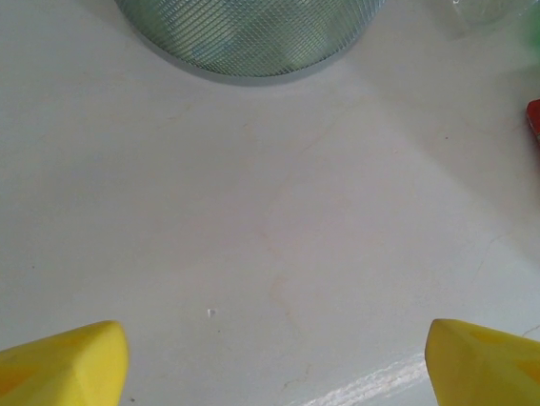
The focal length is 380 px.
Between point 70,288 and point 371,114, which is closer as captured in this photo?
point 70,288

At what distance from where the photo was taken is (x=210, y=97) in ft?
0.883

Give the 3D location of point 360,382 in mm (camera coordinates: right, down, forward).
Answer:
(59, 118, 245)

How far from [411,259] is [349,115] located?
0.371 ft

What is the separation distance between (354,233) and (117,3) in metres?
0.227

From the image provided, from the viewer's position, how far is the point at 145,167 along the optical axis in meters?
0.256

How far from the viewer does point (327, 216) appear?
10.32 inches

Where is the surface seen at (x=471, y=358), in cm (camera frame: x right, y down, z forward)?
(4.0, 3.1, 7.4)

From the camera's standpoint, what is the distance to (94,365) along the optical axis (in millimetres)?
80

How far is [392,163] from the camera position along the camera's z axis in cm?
27.4

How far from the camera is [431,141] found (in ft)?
0.919

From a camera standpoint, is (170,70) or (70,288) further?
(170,70)

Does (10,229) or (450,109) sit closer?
(10,229)

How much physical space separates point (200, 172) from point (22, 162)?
11.8 cm

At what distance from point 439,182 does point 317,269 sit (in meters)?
0.112

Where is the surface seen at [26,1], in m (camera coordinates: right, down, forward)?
(-0.177, -0.146, 0.268)

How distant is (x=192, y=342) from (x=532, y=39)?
1.164ft

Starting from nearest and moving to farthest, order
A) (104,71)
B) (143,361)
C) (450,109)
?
1. (143,361)
2. (104,71)
3. (450,109)

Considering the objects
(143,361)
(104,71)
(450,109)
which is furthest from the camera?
(450,109)

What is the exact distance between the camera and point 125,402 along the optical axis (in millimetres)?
229

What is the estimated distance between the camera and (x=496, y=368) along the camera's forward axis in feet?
0.219

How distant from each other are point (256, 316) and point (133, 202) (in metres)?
0.112

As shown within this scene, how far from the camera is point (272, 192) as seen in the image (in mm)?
261
